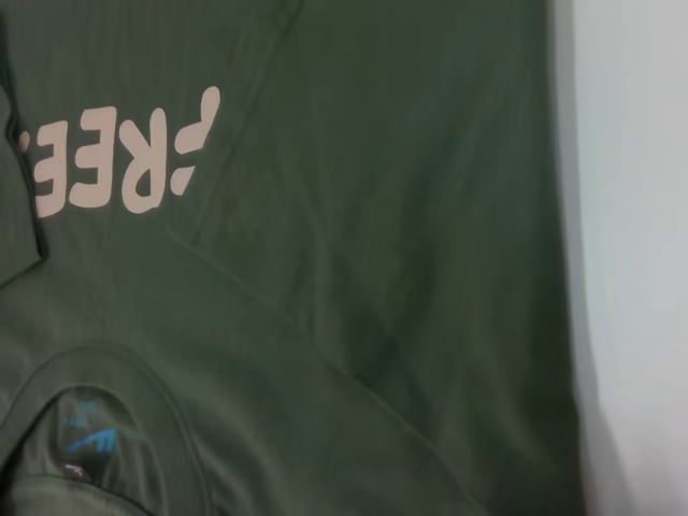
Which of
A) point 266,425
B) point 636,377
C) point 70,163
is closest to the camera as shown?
point 636,377

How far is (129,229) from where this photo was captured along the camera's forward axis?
12.84 inches

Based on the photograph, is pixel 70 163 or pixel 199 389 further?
pixel 70 163

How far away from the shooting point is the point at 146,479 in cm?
30.4

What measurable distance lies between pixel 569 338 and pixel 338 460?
0.322 ft

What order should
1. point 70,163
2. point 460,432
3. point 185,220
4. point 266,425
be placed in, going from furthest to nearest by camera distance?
point 70,163
point 185,220
point 266,425
point 460,432

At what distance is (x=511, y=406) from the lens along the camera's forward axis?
0.212m

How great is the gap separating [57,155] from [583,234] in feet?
0.961

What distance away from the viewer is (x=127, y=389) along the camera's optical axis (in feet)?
1.036

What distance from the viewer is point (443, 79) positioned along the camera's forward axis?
0.750 feet

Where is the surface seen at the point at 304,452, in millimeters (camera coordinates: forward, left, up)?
(254, 18, -74)

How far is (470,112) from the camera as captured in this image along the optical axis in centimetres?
22.2

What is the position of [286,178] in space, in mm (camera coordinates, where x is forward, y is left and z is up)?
(271, 27, 34)

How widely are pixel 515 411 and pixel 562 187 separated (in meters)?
0.073

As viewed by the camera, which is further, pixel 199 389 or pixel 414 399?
pixel 199 389

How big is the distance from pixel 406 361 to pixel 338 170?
0.079 m

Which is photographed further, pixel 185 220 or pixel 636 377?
pixel 185 220

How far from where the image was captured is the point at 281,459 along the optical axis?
26.0 cm

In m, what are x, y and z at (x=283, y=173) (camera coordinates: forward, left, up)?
(0.272, 0.028, 0.036)

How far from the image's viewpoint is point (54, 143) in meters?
0.372

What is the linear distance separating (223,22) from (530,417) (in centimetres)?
21.9

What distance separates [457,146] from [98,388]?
0.219 meters

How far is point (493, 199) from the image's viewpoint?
0.712 ft
